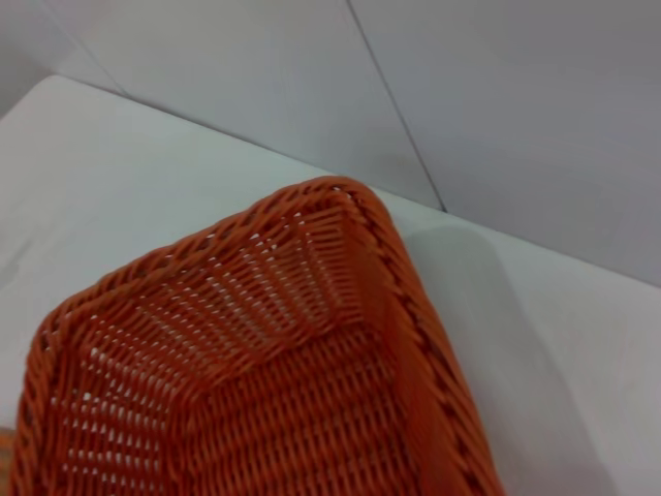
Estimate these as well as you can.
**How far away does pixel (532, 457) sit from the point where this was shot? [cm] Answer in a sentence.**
From the viewpoint of this photo, pixel (532, 457) is 31.6 cm away.

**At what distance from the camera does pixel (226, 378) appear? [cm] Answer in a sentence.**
The z-distance from the camera to pixel (226, 378) is 41.0 cm.

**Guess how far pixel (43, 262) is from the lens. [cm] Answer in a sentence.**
The camera sees pixel (43, 262) at a depth of 53.7 cm.

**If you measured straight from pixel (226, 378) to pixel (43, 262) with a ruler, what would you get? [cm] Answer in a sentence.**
The straight-line distance between pixel (226, 378) and pixel (43, 262) is 23.0 cm.

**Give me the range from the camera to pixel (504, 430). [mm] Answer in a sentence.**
Pixel (504, 430) is at a depth of 328 mm.

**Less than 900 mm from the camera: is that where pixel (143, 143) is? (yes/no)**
yes

